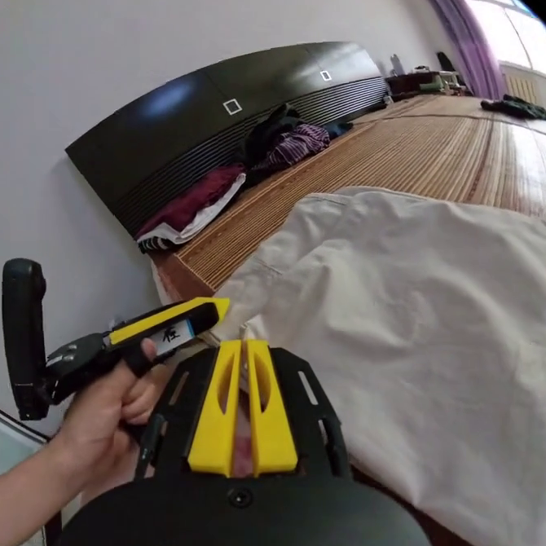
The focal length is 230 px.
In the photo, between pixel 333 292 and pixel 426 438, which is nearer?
pixel 426 438

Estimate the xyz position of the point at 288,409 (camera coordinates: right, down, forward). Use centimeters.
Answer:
(0.6, 4.6, 6.9)

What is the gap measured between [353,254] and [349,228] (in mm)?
52

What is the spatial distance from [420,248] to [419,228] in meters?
0.03

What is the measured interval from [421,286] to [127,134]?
1.21 meters

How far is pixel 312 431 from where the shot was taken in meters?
0.06

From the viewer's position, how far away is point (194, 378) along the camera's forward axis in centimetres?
7.9

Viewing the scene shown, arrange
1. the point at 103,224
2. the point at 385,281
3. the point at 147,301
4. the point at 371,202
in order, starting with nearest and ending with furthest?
the point at 385,281 < the point at 371,202 < the point at 103,224 < the point at 147,301

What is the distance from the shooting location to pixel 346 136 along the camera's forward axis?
815mm

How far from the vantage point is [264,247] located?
1.092 ft

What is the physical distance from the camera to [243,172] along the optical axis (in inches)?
29.02

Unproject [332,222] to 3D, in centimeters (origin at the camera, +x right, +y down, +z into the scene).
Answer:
(8.2, -6.9, 31.0)

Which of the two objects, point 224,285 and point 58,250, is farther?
point 58,250

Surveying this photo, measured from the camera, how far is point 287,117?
2.885 ft

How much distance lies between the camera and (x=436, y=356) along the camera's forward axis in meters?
0.14

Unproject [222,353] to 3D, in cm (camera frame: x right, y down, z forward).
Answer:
(-2.3, 3.6, 9.8)

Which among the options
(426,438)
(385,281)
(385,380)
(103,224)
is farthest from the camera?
(103,224)

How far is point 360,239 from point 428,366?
0.16m

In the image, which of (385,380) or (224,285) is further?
(224,285)

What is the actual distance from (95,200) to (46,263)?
1.403 ft

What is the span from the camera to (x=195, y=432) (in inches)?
2.23

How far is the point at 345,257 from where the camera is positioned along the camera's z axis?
0.25 m

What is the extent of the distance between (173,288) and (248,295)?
0.24 meters
